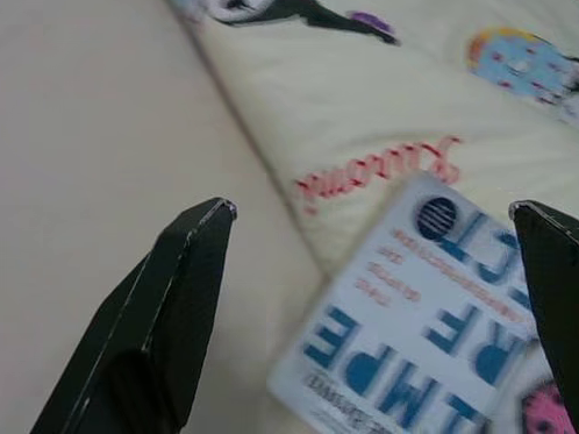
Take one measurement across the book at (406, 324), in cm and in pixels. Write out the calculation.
True span ≈ 13.9 cm
Edge pixels: (338, 275), (501, 393)
Apparent span = √((501 - 338)² + (393 - 275)²) = 201 px
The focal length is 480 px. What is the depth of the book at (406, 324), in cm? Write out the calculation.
Distance = focal length × true span / apparent span = 480 × 13.9 / 201 = 33.2 cm
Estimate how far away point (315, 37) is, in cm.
42.0
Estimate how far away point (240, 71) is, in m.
0.423
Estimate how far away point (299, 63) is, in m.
0.411
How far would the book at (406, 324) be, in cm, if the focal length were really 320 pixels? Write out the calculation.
Distance = focal length × true span / apparent span = 320 × 13.9 / 201 = 22.1 cm
